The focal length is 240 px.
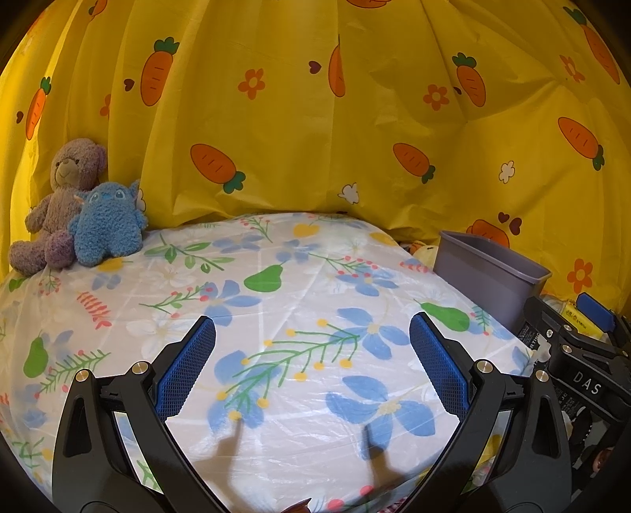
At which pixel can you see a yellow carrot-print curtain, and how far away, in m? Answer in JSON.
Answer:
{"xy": [315, 118], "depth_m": 0.469}

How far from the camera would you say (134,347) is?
8.28 inches

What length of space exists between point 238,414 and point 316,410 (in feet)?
0.229

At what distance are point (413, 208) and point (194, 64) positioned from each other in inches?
28.99

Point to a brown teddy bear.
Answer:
[59, 197]

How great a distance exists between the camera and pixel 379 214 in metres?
0.676

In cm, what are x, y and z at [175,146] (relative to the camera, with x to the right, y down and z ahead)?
(-28.6, -21.8, 40.8)

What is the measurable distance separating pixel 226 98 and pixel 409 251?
0.652 m

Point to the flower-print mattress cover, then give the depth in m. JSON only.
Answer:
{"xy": [275, 300], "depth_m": 0.333}

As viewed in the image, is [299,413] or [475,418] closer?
[475,418]

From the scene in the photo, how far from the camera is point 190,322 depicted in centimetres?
26.9

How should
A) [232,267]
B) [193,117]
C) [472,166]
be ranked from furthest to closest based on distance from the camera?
[472,166] > [193,117] > [232,267]

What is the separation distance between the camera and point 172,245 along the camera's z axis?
0.441 m

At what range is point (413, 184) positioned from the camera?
2.229ft

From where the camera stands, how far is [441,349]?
0.077 m

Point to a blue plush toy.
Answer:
(104, 225)

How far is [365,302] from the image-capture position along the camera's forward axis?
0.342 meters

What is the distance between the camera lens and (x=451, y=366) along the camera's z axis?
0.221ft

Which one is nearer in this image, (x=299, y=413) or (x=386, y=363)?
(x=299, y=413)

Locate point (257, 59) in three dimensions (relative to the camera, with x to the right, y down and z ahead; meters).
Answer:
(-0.133, -0.461, 0.431)

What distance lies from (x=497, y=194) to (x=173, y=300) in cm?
79.4
